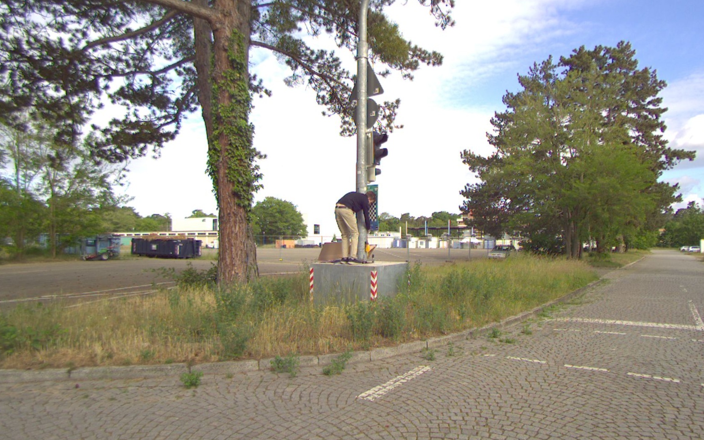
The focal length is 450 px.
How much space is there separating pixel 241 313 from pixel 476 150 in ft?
138

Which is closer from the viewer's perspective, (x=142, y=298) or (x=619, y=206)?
(x=142, y=298)

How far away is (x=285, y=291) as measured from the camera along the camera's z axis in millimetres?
8163

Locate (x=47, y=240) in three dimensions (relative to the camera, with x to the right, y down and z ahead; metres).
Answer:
(-18.57, 1.22, 27.53)

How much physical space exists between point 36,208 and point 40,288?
18.8m

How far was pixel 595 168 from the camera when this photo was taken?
109 ft

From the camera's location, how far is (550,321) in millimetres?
8889

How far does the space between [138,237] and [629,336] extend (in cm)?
3952

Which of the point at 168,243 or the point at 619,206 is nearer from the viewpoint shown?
the point at 619,206

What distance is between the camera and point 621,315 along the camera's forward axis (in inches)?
372

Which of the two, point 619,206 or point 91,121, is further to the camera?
point 619,206

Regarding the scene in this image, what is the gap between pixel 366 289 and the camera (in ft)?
25.8

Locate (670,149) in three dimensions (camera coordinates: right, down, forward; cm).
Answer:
(2845, -599, 4061)

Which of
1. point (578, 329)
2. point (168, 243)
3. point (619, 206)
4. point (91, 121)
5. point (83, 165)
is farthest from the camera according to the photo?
point (168, 243)

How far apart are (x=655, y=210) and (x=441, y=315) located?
7153 cm

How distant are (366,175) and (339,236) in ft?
4.41

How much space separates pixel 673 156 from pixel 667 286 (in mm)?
31713

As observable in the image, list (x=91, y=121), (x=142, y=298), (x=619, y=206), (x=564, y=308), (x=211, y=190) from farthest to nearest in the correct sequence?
1. (x=619, y=206)
2. (x=91, y=121)
3. (x=564, y=308)
4. (x=211, y=190)
5. (x=142, y=298)

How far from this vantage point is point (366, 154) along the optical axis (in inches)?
351

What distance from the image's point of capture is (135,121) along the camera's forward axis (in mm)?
13250

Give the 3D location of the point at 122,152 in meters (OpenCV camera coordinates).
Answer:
(-7.68, -2.17, 15.28)

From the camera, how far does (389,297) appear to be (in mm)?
6663

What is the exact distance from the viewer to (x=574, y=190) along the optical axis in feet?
103
